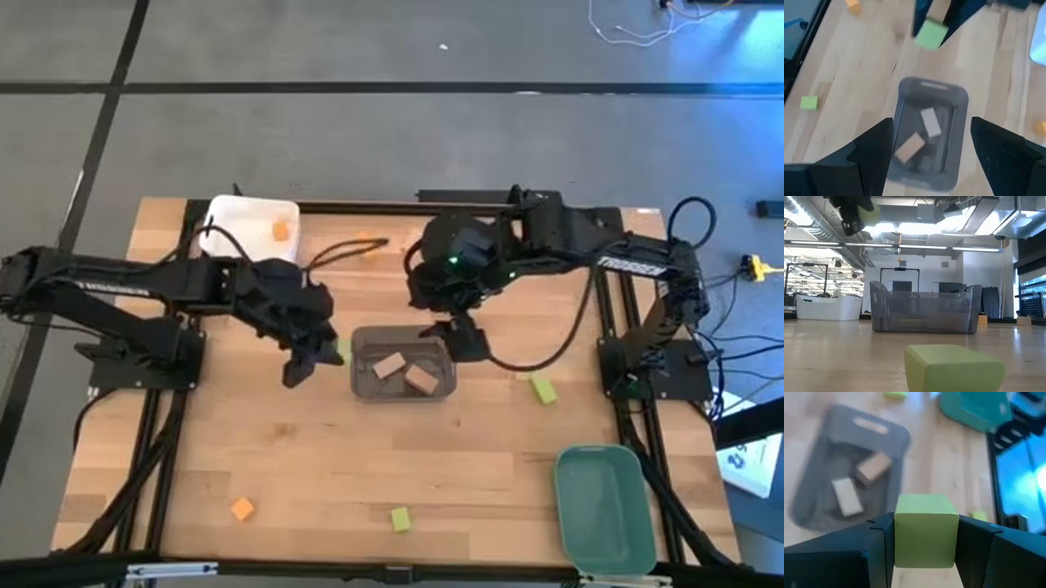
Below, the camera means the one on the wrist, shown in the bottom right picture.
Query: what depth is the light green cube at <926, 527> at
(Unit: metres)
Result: 0.088 metres
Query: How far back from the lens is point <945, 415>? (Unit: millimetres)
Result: 511 millimetres
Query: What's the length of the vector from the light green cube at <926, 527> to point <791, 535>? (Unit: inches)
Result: 9.7 inches
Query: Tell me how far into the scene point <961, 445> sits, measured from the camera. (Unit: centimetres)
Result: 49.4 centimetres
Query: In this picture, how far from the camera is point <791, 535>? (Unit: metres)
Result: 0.246 metres
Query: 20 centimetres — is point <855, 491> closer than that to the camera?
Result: no
